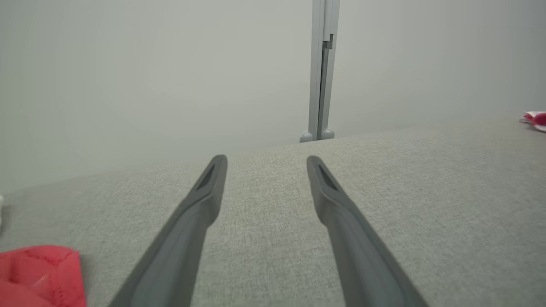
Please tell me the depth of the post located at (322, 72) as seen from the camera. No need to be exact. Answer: 56 cm
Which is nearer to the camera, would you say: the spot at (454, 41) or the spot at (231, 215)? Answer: the spot at (231, 215)
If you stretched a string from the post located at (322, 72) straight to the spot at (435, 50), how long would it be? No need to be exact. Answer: 33 cm
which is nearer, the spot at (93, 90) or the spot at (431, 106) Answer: the spot at (93, 90)
